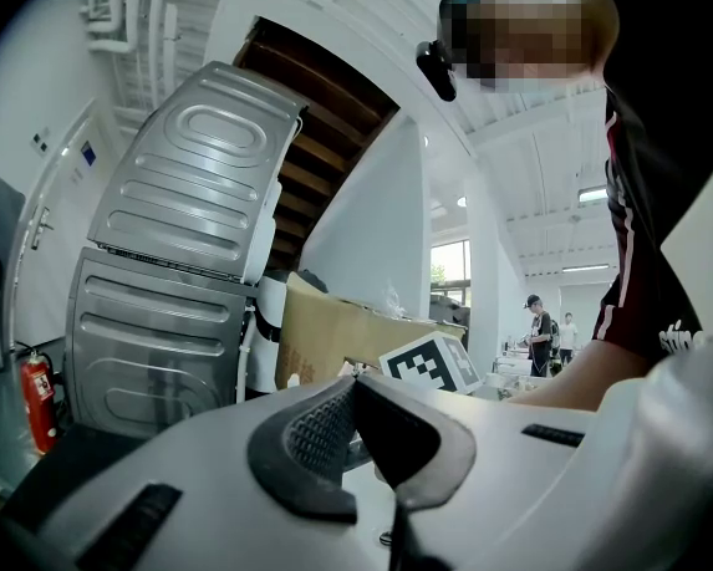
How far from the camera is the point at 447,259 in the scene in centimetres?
381.6

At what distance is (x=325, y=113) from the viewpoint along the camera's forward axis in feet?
3.825

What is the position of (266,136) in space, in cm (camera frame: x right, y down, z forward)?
(-31.4, -53.5, 52.4)

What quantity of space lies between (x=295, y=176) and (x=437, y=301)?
1.556 metres

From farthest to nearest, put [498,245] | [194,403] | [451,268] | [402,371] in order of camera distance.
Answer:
1. [451,268]
2. [498,245]
3. [194,403]
4. [402,371]

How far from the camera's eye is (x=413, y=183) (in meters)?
1.146

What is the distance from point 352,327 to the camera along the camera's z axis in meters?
0.442

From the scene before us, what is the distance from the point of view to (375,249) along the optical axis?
1.318 m

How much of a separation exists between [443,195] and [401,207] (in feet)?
5.618

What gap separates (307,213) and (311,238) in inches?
19.81

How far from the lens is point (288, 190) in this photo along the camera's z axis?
64.74 inches

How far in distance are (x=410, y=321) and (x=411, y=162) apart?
1234mm

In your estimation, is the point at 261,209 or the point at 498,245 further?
the point at 498,245

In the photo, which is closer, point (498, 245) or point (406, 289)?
point (406, 289)

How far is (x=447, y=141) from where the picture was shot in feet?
4.306

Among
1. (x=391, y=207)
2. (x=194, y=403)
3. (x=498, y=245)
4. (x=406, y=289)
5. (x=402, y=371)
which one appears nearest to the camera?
(x=402, y=371)

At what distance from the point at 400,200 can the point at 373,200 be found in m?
0.293

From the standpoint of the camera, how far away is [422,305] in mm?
974

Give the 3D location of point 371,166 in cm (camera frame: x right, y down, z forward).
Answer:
(14.5, -111.7, 158.4)

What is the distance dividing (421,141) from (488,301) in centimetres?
137.9

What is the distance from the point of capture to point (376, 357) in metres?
0.438

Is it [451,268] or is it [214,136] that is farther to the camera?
[451,268]

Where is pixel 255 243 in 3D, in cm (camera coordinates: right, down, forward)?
(-31.9, -13.6, 54.4)
